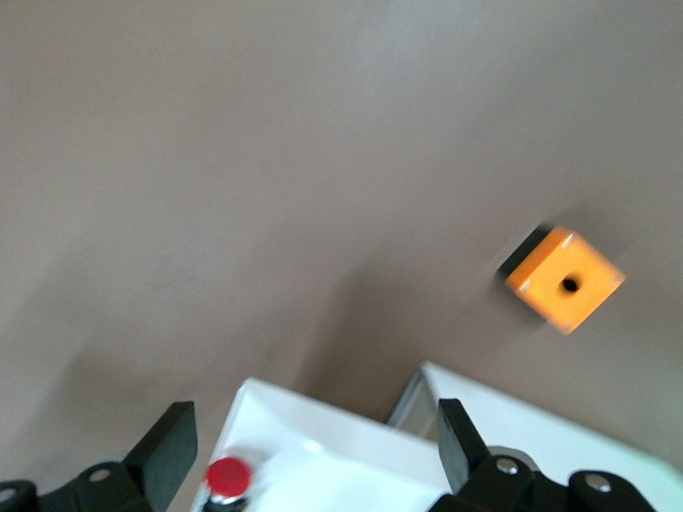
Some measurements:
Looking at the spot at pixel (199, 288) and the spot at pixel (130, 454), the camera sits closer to the spot at pixel (130, 454).
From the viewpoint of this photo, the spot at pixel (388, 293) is 48.2 cm away.
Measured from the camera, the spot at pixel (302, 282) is 48.0 cm away.
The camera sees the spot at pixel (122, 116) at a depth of 43.3 cm.
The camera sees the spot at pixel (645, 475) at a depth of 49.5 cm.
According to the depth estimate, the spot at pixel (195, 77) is 42.3 cm from the camera.
